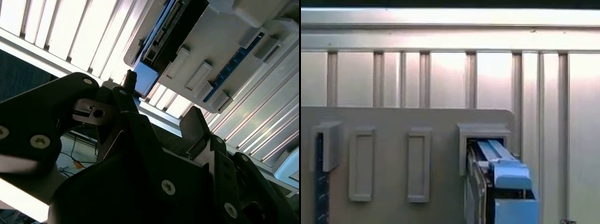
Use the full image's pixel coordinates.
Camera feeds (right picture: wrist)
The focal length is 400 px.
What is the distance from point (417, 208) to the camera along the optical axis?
335 millimetres

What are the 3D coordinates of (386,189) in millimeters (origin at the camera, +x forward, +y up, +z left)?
(334, -64, 53)

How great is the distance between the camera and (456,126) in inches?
13.07

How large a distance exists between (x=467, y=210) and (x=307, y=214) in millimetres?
141

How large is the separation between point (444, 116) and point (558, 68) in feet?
0.35

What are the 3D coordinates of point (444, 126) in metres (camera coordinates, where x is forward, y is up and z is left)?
(0.332, -0.012, 0.004)

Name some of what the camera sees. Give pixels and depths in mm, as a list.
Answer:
- grey fixture (390, 135): 331 mm

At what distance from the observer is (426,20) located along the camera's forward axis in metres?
0.33

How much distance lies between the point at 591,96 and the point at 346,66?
212 millimetres

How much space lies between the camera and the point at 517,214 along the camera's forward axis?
0.18 meters

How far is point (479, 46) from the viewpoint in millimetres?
337

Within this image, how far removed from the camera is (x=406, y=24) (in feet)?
1.10

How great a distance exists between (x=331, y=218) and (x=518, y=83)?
0.20m

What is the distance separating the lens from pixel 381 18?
13.14 inches

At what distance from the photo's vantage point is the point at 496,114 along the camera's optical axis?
334 mm
